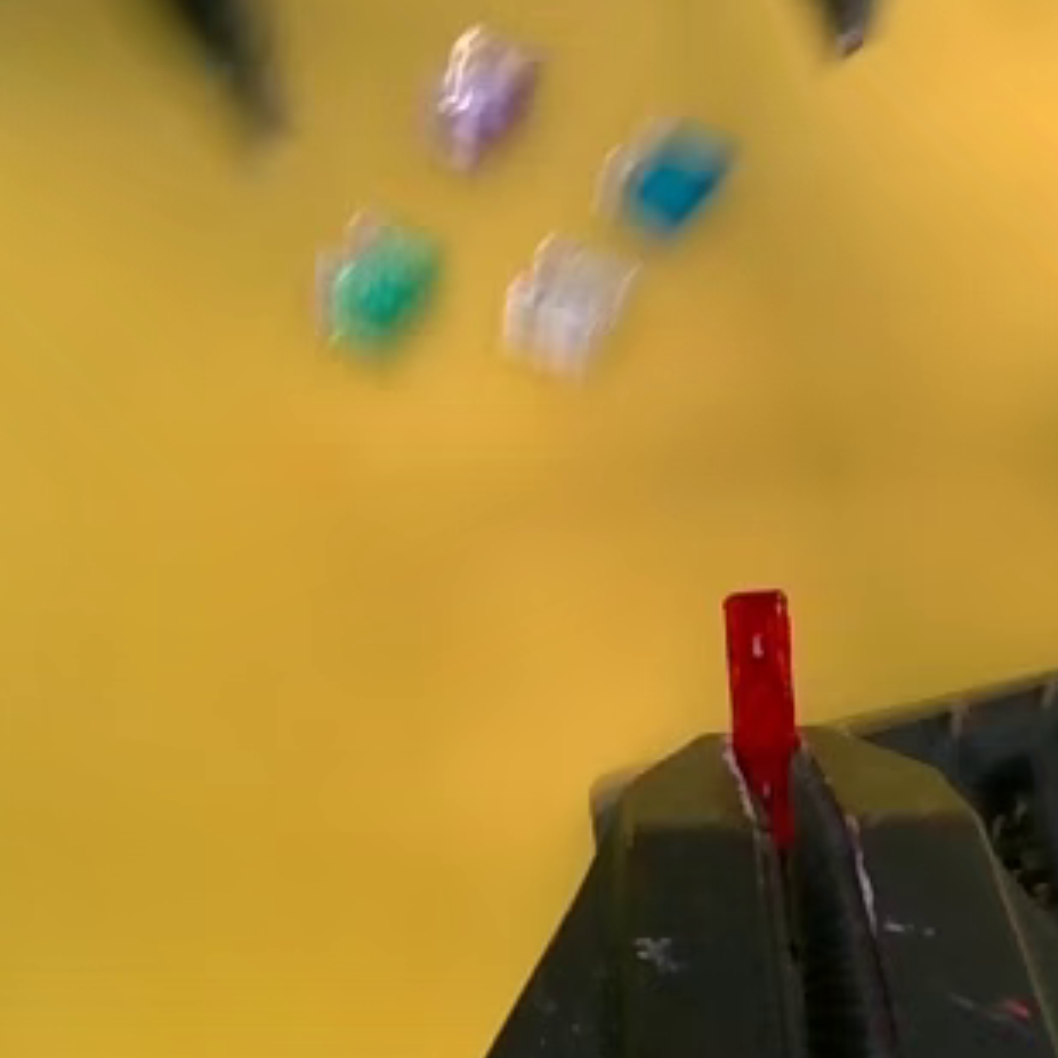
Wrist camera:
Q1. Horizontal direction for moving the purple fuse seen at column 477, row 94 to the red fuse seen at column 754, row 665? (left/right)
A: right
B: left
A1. A

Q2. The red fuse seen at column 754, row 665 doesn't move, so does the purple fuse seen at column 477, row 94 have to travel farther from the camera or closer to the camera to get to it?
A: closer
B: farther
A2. A

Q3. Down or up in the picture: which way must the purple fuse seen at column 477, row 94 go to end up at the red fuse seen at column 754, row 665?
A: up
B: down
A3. B

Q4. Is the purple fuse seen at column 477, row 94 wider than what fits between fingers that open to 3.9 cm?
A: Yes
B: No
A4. B

